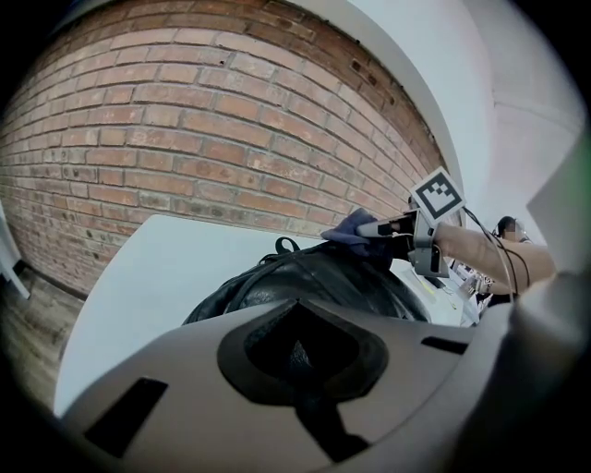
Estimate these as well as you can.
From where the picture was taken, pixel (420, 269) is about 7.0 inches away.
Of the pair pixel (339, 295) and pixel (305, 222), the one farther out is pixel (305, 222).
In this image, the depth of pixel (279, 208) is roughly 17.6 inches.
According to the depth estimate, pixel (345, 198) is 20.0 inches from the camera.
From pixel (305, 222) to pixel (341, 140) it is 11.9 inches.
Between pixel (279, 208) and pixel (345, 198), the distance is 10.2 inches.
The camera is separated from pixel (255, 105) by 10.6 inches.
